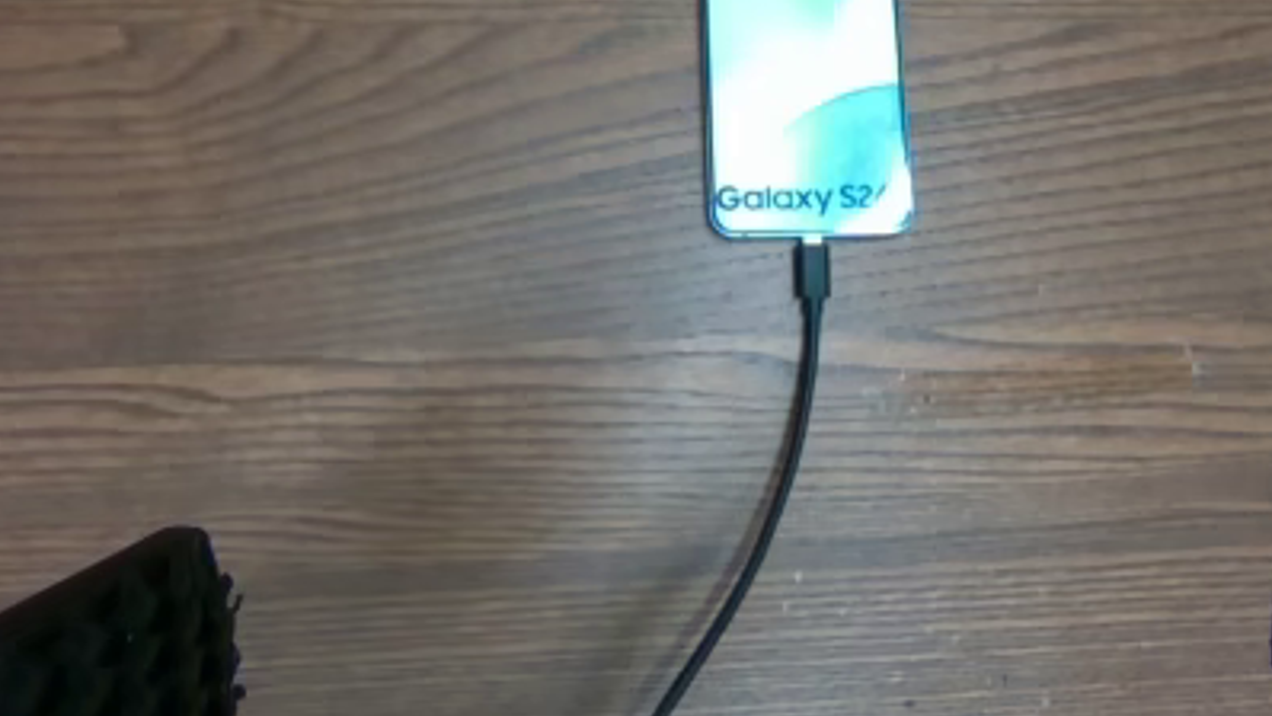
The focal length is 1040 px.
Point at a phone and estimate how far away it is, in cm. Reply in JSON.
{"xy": [806, 129], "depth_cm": 38.8}
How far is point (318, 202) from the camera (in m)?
0.37
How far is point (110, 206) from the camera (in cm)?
36.0
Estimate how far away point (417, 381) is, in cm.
36.1
